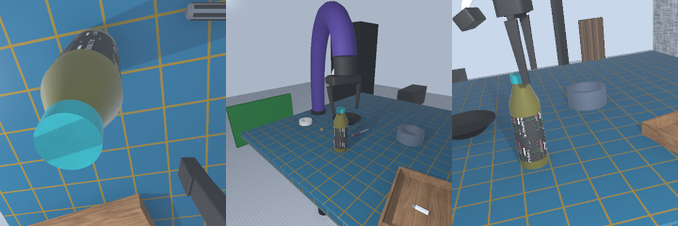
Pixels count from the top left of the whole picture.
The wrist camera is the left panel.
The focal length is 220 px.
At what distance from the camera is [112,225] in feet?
1.225

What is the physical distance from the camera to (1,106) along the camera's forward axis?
0.271m

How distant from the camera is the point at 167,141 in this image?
0.975ft

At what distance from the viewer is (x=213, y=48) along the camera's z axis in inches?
9.51

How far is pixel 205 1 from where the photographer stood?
22.0 cm

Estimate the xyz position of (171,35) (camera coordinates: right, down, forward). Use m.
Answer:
(0.061, -0.080, 0.235)

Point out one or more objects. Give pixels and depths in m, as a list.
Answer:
- screwdriver (222, 11): 0.211 m
- bottle (76, 120): 0.090 m

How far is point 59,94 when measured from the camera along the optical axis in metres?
0.109

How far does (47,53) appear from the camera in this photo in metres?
0.242

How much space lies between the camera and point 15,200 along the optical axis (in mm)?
349
